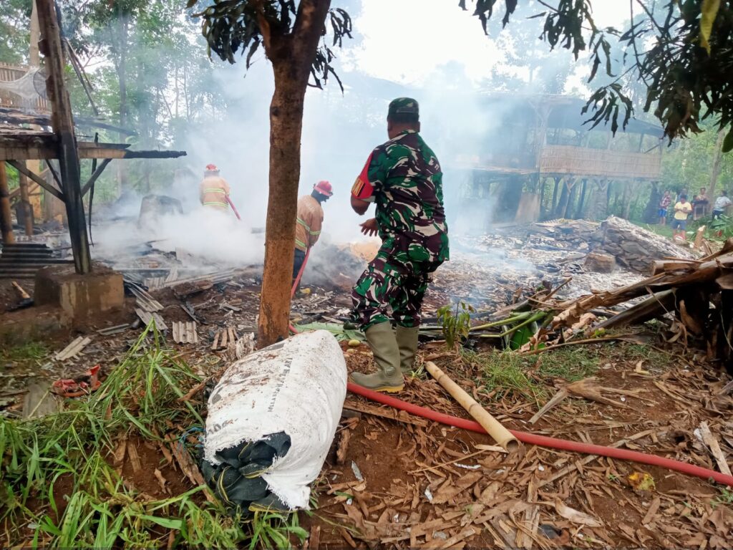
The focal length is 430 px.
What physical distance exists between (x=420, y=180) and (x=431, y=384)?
1.48 metres

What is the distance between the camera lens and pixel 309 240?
7430mm

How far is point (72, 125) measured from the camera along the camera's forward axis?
5.20 metres

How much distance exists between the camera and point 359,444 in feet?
7.82

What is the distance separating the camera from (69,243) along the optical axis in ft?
32.8

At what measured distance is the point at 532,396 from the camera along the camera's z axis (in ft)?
9.95

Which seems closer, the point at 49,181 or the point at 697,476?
the point at 697,476

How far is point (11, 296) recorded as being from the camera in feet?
20.3

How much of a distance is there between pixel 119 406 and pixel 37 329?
377 centimetres

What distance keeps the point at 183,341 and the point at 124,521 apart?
169 inches

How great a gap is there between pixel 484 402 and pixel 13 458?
2.63 m

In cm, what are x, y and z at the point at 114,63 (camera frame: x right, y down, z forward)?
(-888, -747, 1503)

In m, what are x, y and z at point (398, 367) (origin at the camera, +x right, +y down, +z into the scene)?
(0.22, 0.63, 2.93)

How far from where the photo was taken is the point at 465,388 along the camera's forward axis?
3.16 metres

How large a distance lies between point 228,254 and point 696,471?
9.15 meters

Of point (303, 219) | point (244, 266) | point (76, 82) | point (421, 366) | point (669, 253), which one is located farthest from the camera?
point (76, 82)

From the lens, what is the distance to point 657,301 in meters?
4.25

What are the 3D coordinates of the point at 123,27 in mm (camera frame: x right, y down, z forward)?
(-8235, -8381, 14430)

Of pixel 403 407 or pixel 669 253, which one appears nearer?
pixel 403 407

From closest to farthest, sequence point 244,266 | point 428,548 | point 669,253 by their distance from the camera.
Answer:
point 428,548 < point 244,266 < point 669,253

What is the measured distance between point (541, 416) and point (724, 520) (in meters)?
0.99

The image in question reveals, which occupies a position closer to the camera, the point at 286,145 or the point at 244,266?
the point at 286,145

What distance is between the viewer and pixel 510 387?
10.3 ft
